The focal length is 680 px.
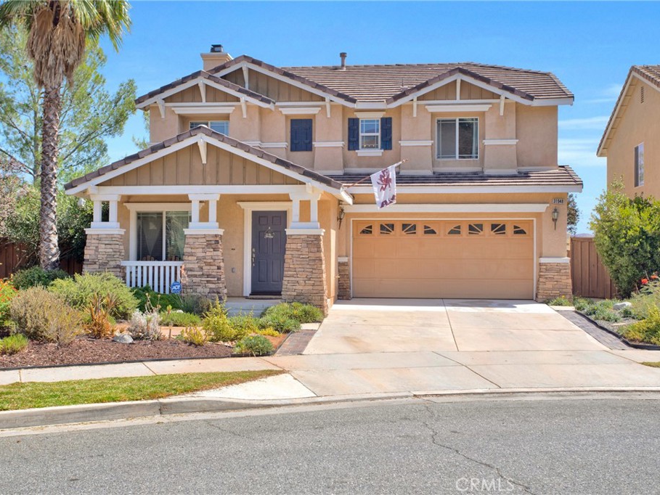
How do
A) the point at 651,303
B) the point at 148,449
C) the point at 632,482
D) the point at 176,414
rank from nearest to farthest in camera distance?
the point at 632,482, the point at 148,449, the point at 176,414, the point at 651,303

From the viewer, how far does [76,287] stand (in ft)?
44.8

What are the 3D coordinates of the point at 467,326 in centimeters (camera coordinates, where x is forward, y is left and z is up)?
(1438, -291, -167)

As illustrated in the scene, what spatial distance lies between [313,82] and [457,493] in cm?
1547

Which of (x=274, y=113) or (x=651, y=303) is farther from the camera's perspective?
(x=274, y=113)

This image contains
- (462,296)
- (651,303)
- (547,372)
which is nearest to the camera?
(547,372)

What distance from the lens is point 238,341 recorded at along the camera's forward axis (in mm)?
11937

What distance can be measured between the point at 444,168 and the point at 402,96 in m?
2.36

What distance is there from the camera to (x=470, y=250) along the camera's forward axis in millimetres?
18853

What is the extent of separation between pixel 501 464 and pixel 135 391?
460 cm

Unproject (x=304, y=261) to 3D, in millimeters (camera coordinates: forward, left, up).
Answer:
(15245, 573, -319)

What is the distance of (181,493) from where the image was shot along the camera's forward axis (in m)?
5.18

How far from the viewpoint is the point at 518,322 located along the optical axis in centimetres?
1489

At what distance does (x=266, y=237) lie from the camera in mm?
17765

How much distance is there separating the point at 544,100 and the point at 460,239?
452 centimetres

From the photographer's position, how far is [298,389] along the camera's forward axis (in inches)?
354

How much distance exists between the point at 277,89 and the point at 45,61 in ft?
20.8

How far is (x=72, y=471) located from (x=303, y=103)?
49.4ft

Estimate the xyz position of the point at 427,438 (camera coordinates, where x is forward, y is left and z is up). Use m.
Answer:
(6.69, -0.96, -1.89)

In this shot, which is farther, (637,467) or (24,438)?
(24,438)

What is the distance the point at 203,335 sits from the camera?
38.8ft

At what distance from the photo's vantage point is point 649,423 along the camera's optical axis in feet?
24.2

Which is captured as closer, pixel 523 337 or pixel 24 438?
pixel 24 438
